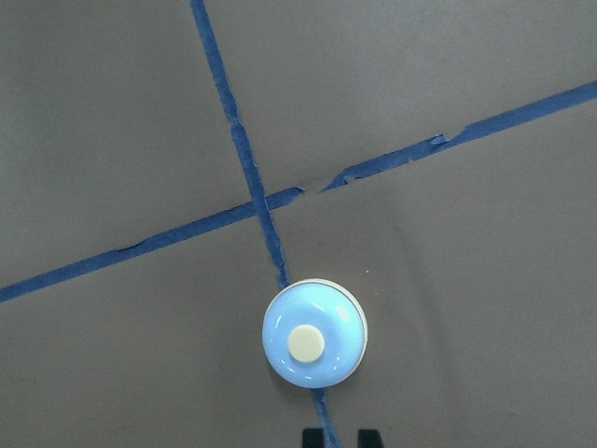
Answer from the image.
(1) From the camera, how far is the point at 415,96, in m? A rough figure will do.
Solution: 0.27 m
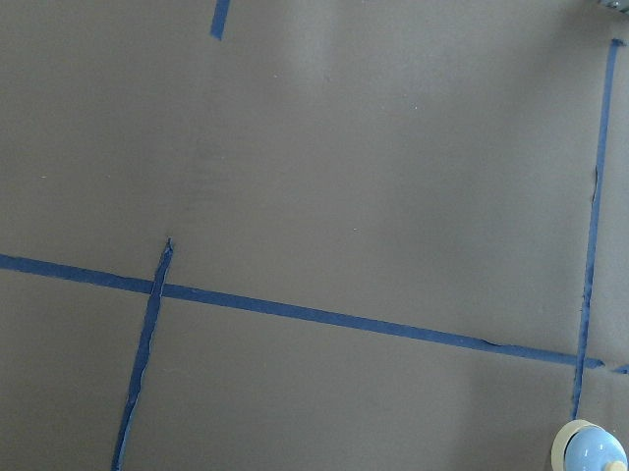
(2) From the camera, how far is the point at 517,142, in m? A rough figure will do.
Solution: 0.44 m
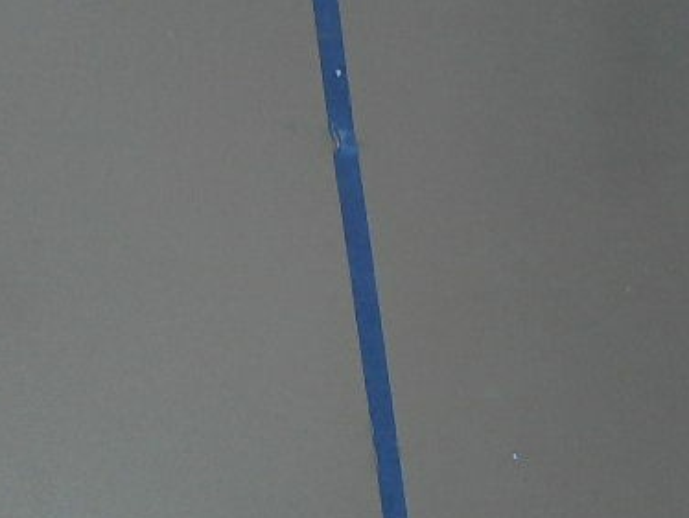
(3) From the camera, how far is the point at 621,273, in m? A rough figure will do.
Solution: 0.34 m
